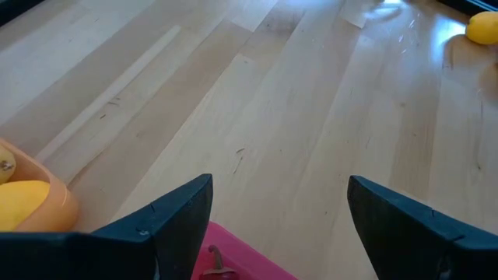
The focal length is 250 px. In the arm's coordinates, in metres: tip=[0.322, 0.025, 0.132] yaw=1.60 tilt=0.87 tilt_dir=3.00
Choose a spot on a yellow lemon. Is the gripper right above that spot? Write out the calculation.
Yellow lemon: at (23, 194)
Going straight down, the gripper lands at: (232, 235)
Gap right in the image ≈ -0.149 m
Gap up in the image ≈ 0.014 m
Image right, in the arm's axes = (cos(yaw), sin(yaw)) = (cos(1.60), sin(1.60)) = (-0.029, 1.000)
Image up, in the arm's axes = (-sin(yaw), cos(yaw)) = (-1.000, -0.029)
Move = gap right × image right + gap up × image up = -0.149 × (-0.029, 1.000) + 0.014 × (-1.000, -0.029) = (-0.010, -0.149) m
New position = tip + move = (0.322, 0.025) + (-0.010, -0.149) = (0.312, -0.124) m
Distance to move = √((-0.010)² + (-0.149)²) = 0.149 m
Lined up (within 0.02 m)? 0.149 ≥ 0.02, so no
